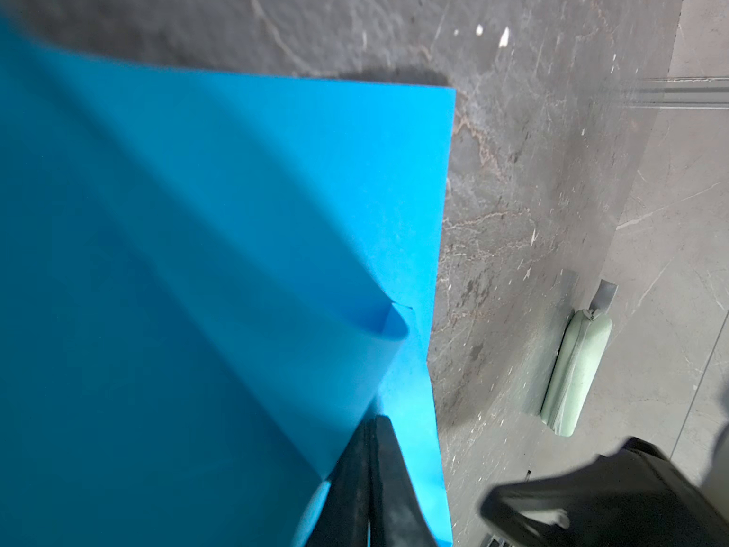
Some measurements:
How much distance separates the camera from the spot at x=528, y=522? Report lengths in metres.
Approx. 0.144 metres.

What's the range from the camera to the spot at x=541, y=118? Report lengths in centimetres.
Approx. 13.3 centimetres.

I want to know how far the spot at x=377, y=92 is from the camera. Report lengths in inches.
Approx. 2.4 inches.

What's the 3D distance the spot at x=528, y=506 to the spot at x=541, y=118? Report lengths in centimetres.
Approx. 15.2 centimetres.

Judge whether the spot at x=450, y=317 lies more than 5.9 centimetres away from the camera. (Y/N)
Y.

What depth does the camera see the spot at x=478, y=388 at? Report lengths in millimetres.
Approx. 185 millimetres.

